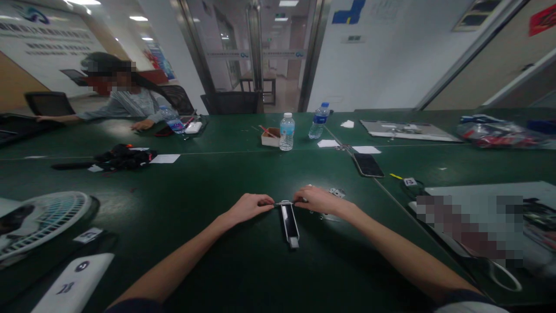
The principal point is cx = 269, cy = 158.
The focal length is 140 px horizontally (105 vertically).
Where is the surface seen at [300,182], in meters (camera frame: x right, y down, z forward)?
(0.120, 0.122, 0.531)

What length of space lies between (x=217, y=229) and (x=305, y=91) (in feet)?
9.844

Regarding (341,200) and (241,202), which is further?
(241,202)

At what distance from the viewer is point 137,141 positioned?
80.8cm

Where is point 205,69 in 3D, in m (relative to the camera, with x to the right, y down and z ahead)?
(-1.035, -1.915, 2.223)

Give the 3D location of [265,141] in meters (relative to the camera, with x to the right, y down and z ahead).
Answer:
(-0.017, -0.110, 0.681)

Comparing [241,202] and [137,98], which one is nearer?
[241,202]

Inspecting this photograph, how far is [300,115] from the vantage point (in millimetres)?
958

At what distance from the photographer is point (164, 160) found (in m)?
0.618

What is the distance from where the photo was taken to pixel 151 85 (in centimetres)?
112.3

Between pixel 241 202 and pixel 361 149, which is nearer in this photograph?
pixel 241 202

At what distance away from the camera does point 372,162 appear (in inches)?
22.08

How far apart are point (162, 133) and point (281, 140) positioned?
76.6cm

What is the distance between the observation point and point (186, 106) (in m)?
1.437

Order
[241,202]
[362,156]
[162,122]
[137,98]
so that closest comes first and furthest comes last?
[241,202], [362,156], [162,122], [137,98]

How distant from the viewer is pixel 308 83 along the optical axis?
7.948ft

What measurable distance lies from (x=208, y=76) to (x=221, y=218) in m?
2.990

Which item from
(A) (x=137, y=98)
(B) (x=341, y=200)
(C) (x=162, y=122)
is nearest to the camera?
(B) (x=341, y=200)

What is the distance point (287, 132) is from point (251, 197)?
37.8 centimetres

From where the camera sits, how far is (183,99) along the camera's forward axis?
1432 millimetres

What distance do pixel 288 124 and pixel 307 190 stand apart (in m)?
0.357

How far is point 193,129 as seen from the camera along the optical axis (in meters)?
0.856

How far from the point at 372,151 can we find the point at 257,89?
2465 mm
